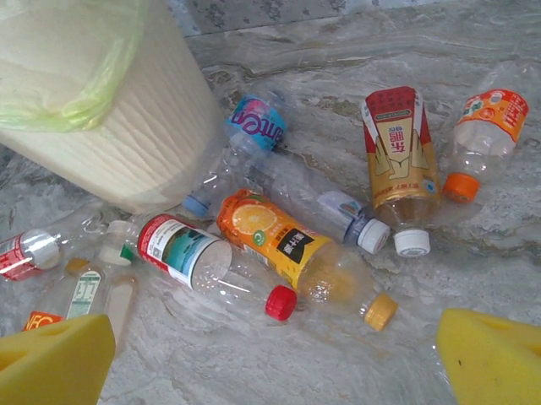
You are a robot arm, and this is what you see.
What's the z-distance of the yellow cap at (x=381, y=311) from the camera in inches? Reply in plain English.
The z-distance from the camera to the yellow cap at (x=381, y=311) is 10.9 in.
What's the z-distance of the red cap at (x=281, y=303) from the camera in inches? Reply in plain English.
The z-distance from the camera to the red cap at (x=281, y=303) is 12.1 in.
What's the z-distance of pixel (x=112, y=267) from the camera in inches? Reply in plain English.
The z-distance from the camera to pixel (x=112, y=267) is 15.8 in.
